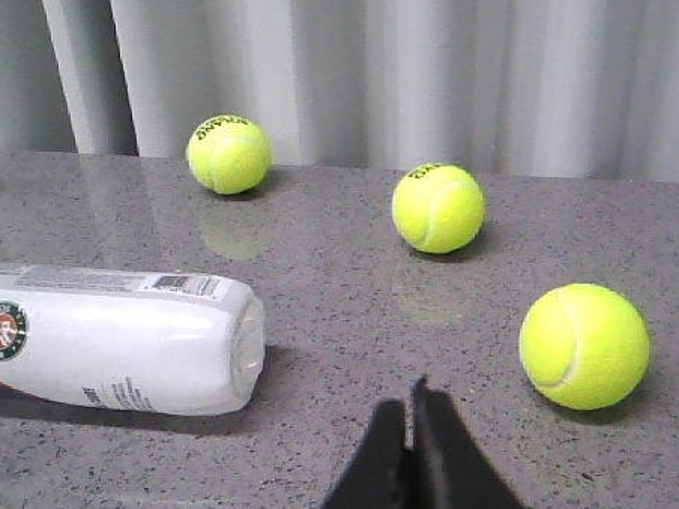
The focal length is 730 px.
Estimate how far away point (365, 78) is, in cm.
68.5
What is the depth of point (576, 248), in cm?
55.4
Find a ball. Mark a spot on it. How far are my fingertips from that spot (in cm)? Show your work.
Where the fingertips would meet: at (415, 449), depth ≈ 11.7 cm
Ball: at (583, 337), depth ≈ 36.6 cm
Forward = object depth - fingertip depth = 36.6 - 11.7 = 24.9 cm
Right of the fingertips ≈ 8.5 cm
Down from the fingertips ≈ 1.1 cm
Straight-line distance = √(forward² + right² + down²) = √(24.9² + 8.5² + 1.1²) = 26.3 cm
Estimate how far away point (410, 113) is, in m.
0.672
